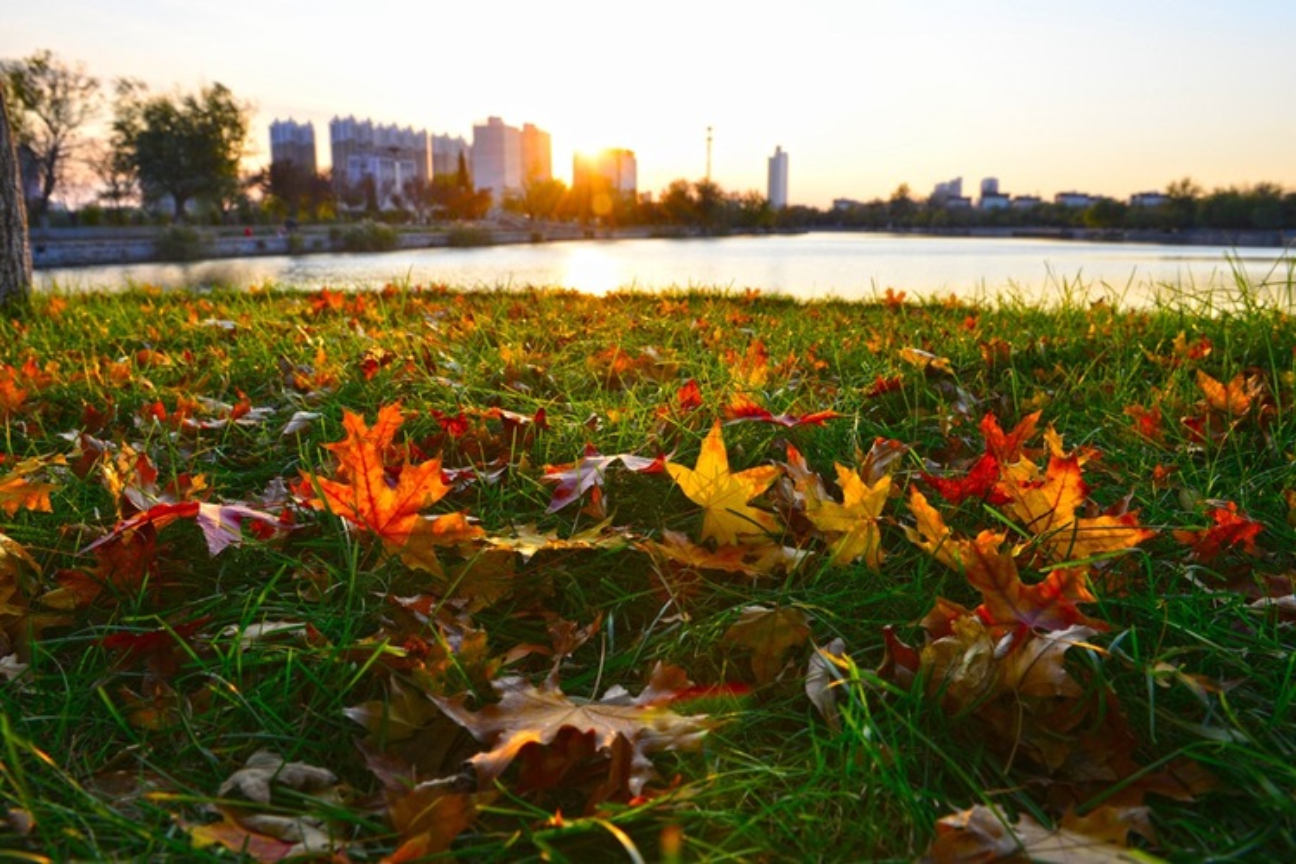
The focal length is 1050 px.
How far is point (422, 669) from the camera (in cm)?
55.8
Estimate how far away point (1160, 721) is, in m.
0.552
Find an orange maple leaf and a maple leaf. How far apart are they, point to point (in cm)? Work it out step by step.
Orange maple leaf: pixel (1003, 576), depth ≈ 55.8 cm
Maple leaf: pixel (581, 717), depth ≈ 54.9 cm
Difference in the image plane ≈ 23.5 cm
Depth difference = 55.8 - 54.9 = 0.9 cm
Total distance = sqrt(difference in the image plane^2 + depth difference^2) = sqrt(23.5^2 + 0.9^2) = 23.5 cm
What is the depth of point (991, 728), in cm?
55.3
